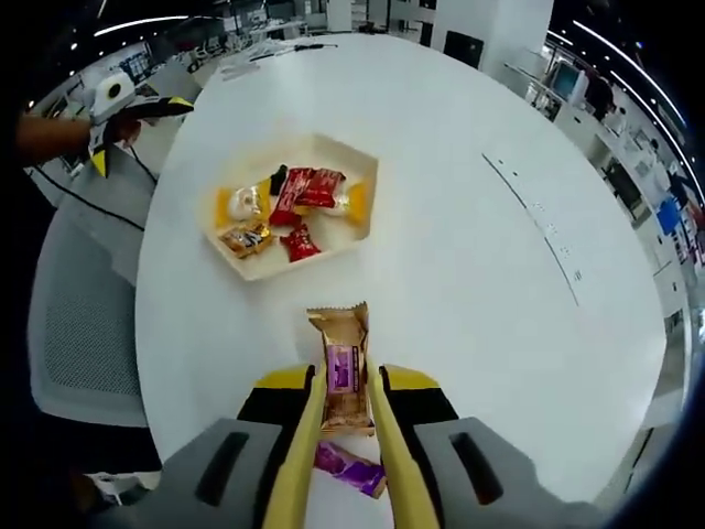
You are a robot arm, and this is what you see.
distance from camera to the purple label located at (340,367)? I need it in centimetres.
That's 12.1 centimetres.
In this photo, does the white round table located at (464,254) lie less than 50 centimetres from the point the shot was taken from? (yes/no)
Yes
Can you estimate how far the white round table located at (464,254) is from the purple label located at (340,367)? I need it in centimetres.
Best guess: 19.0 centimetres.
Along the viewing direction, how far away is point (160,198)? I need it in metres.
I'd say 0.287 metres.
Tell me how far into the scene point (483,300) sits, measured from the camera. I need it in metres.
Somewhere near 0.214 metres.
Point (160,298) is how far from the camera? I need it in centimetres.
The camera is 21.3 centimetres from point (160,298).
